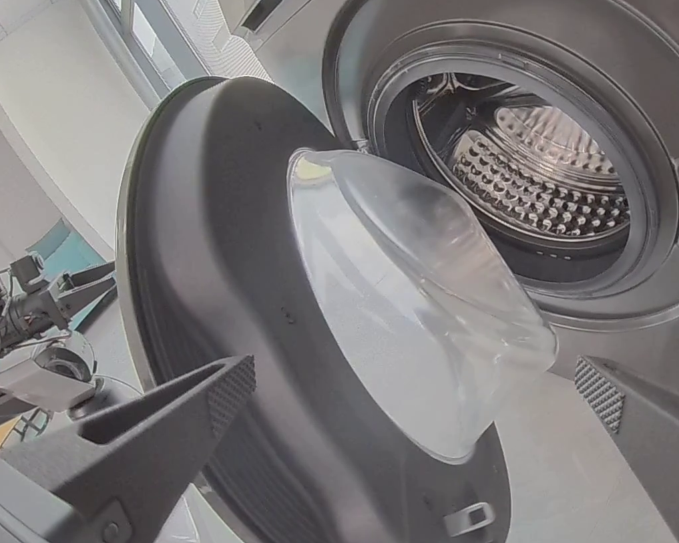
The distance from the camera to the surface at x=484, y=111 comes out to 55.4 cm.
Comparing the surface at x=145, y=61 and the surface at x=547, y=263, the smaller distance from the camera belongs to the surface at x=547, y=263.
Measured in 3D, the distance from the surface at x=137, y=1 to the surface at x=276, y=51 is 261.0 cm.
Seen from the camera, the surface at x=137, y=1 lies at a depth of 189.5 cm.
